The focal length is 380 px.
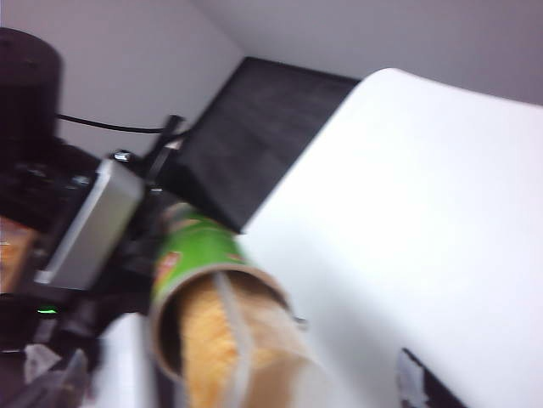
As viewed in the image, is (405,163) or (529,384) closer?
(529,384)

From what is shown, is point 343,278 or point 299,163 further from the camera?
point 299,163

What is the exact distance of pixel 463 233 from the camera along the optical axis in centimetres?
35.9

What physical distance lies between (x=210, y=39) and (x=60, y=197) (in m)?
2.86

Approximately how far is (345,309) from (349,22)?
3.759 ft

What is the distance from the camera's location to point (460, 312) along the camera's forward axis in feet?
1.06

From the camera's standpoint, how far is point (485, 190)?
367mm

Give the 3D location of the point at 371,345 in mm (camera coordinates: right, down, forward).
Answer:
(89, 133, 363)

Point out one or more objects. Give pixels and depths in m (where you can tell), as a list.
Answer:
- white desk (407, 212): 0.418 m
- chips (211, 340)
- dark panel (263, 128): 2.355 m

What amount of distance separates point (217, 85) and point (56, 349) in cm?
276.0

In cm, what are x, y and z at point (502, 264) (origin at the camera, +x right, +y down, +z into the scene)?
(18.6, 5.1, 31.9)

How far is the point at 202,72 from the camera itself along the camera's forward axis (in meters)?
2.92

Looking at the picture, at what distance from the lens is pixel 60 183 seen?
0.27 metres

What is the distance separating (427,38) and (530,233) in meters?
0.92

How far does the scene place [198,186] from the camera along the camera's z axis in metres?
0.30

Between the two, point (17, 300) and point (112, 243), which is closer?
point (112, 243)

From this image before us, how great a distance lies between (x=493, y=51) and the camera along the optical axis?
3.063 ft

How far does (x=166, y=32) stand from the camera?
2.67m
